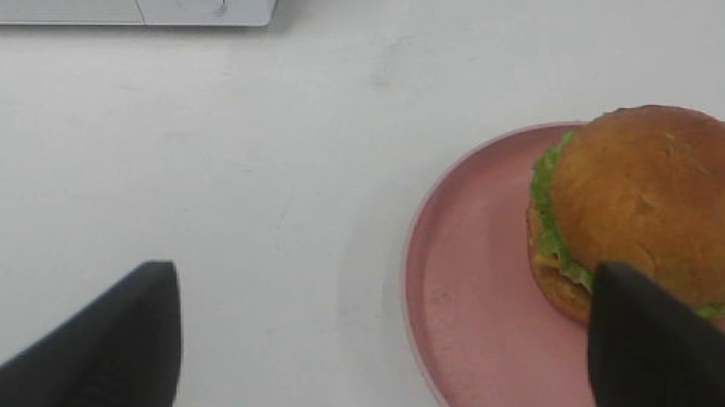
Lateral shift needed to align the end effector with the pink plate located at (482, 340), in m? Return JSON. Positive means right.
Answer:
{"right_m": 0.053}
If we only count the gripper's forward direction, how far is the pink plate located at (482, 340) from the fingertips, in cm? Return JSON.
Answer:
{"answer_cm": 21.0}
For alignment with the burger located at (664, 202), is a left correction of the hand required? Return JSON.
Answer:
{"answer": false}
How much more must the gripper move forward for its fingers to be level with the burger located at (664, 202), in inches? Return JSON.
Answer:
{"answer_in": 7.0}
